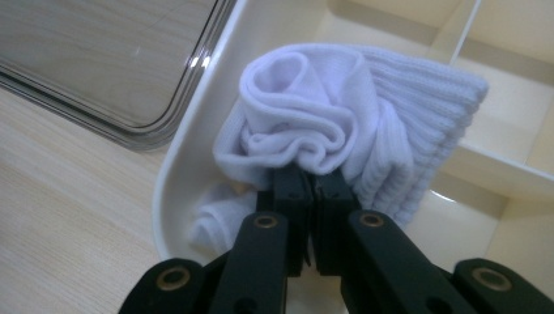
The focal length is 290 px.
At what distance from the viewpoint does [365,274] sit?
0.06 meters

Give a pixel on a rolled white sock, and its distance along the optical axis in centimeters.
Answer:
(327,111), 8.7 centimeters

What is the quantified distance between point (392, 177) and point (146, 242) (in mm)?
137

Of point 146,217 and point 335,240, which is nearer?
point 335,240

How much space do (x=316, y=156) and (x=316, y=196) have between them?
0.045ft

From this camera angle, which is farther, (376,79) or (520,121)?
(520,121)

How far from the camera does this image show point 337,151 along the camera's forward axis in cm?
8.8

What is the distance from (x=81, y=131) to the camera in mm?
169

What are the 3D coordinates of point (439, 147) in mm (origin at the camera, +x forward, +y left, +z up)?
(80, -46, 3)

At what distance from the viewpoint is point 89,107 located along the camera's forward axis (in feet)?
0.55

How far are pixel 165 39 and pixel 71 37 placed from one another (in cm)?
6.4

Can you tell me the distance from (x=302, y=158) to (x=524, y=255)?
97 millimetres

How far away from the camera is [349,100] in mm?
89

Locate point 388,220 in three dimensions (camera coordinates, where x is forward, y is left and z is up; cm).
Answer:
(7.0, -2.8, -1.6)

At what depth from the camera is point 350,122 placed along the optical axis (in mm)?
88

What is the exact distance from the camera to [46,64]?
0.18 m

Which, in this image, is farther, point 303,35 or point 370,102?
point 303,35

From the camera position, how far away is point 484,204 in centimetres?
13.2

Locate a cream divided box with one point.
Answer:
(190, 143)
